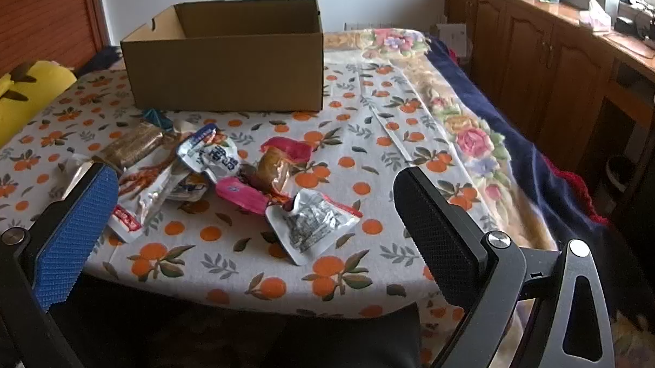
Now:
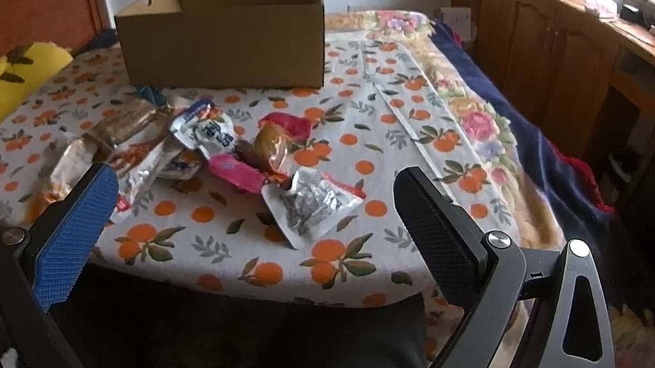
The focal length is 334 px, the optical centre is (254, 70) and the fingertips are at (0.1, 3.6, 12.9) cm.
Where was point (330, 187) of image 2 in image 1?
[329, 207]
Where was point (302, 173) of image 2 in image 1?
[303, 195]
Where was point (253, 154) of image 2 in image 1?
[256, 177]
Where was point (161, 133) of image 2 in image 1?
[169, 157]
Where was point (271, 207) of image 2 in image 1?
[275, 227]
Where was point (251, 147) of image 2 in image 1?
[254, 171]
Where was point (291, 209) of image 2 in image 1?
[293, 229]
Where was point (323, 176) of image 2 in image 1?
[323, 197]
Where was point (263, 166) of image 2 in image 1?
[267, 188]
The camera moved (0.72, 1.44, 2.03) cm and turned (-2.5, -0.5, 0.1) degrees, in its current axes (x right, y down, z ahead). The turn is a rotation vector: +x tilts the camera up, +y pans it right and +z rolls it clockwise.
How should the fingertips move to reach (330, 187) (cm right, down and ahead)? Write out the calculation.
In image 1: (329, 207)
Lens distortion: small
With the camera's turn undone = (329, 207) rotated by (2.5, 0.5, -0.1) degrees = (331, 190)
Shift in y = 190 - 187 = 3 px, too small to triangulate
Depth by eye ≈ 27.7 cm
Right of the camera ≈ 6.7 cm
Down from the camera ≈ 10.3 cm
Offset = (right, down, depth) - fingertips = (6.7, 10.3, 27.7) - (0.1, 3.6, 12.9) = (6.6, 6.7, 14.8) cm
If I closed now, would that point be between the fingertips? no
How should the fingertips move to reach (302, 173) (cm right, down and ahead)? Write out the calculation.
In image 1: (303, 195)
Lens distortion: small
With the camera's turn undone = (303, 195) rotated by (2.5, 0.5, -0.1) degrees = (305, 179)
Shift in y = 179 - 173 = 6 px, too small to triangulate
Depth by eye ≈ 29.2 cm
Right of the camera ≈ 4.3 cm
Down from the camera ≈ 9.4 cm
Offset = (right, down, depth) - fingertips = (4.3, 9.4, 29.2) - (0.1, 3.6, 12.9) = (4.2, 5.8, 16.3) cm
If I closed now, would that point be between the fingertips? no
